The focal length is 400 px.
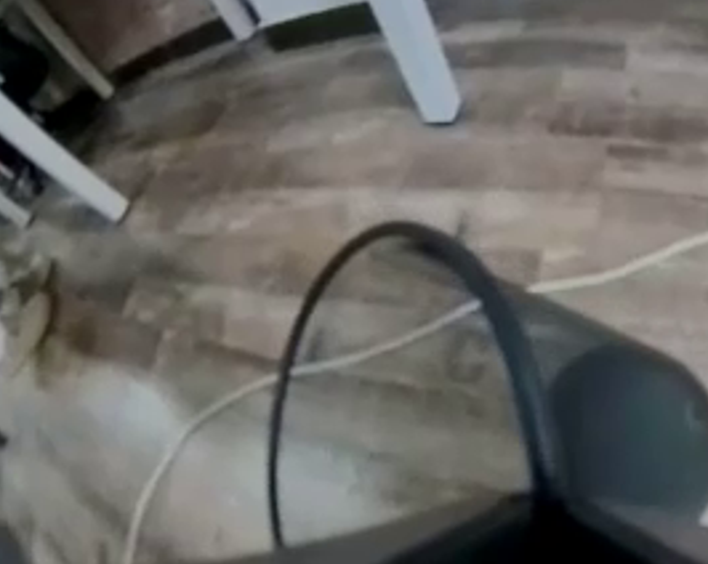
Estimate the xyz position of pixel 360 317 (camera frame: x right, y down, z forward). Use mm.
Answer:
(8, 48, 560)

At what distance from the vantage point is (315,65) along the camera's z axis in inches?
39.57

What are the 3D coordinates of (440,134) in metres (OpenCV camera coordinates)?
(0.131, -0.251, 0.656)

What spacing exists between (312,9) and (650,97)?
0.86m

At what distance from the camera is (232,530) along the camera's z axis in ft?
1.74

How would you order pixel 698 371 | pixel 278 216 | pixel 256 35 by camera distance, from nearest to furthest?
pixel 698 371
pixel 278 216
pixel 256 35

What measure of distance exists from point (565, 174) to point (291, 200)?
477 mm

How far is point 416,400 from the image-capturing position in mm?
464

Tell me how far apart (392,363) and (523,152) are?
36.2cm

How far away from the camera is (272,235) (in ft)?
2.43

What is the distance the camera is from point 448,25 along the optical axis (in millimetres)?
836

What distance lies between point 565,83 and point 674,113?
0.20 m

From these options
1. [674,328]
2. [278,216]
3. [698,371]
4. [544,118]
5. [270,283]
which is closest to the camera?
[698,371]

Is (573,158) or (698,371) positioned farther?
(573,158)

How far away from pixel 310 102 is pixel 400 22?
1.376 feet

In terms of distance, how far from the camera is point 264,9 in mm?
1052

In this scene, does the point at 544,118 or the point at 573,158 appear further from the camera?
the point at 544,118

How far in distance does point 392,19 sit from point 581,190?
0.36 m

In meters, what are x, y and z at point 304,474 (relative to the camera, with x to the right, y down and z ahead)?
(-0.074, 0.236, 0.503)

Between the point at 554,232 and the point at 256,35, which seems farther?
the point at 256,35

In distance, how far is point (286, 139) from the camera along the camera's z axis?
2.882 ft

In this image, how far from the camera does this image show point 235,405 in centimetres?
61.3

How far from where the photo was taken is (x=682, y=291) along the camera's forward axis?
341 millimetres
